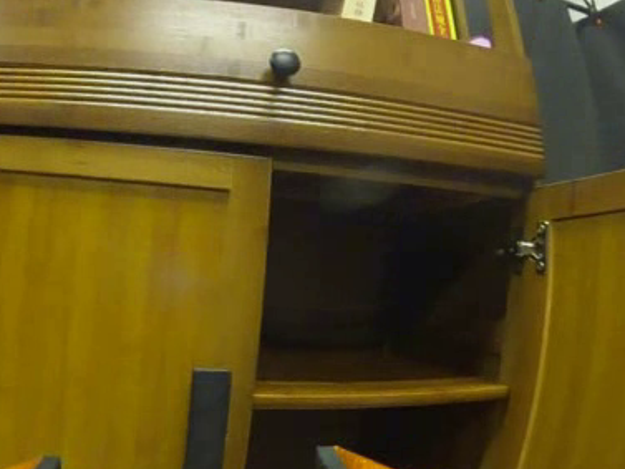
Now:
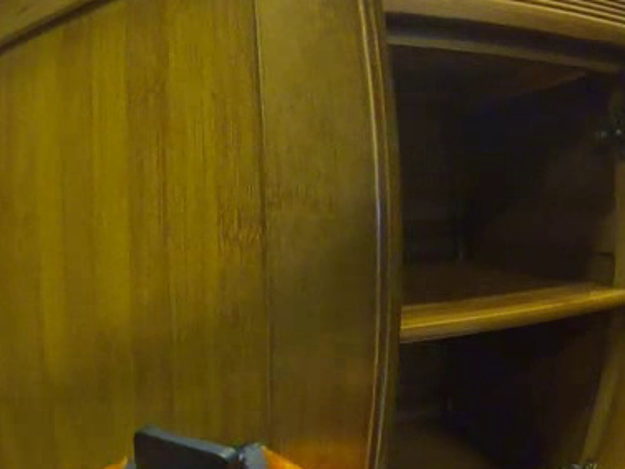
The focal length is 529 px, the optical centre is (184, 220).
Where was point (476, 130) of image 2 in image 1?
[411, 232]
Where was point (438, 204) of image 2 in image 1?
[369, 295]
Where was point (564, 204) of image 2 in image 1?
[467, 306]
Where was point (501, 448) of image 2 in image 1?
out of view
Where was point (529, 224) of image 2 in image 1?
[440, 320]
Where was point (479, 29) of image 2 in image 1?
[382, 160]
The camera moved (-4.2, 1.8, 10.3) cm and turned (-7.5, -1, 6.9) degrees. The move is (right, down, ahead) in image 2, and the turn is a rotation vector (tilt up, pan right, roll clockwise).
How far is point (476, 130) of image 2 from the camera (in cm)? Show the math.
Same point in image 1: (411, 232)
Lens distortion: too large to triangulate
Estimated depth: about 60.2 cm
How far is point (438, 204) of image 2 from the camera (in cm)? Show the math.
Same point in image 1: (369, 295)
Lens distortion: too large to triangulate
Estimated depth: about 65.5 cm
